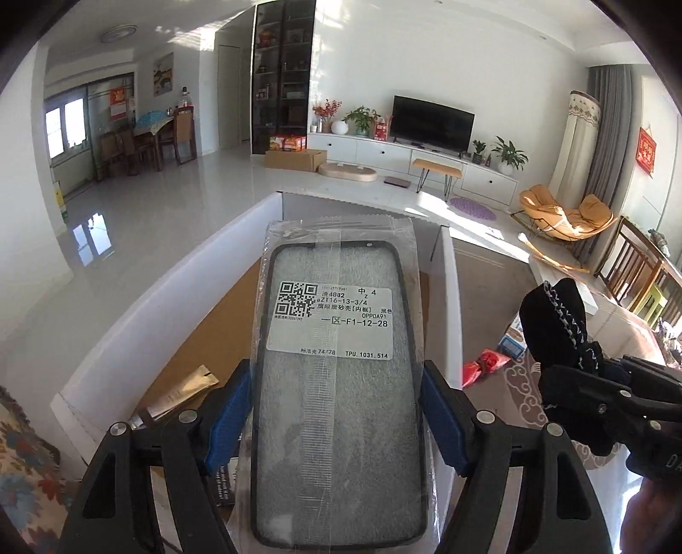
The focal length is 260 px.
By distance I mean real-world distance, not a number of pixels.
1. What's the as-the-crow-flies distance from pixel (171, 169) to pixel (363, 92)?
287 cm
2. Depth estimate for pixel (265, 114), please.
265 cm
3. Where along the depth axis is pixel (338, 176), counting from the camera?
247 cm
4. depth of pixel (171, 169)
301 cm
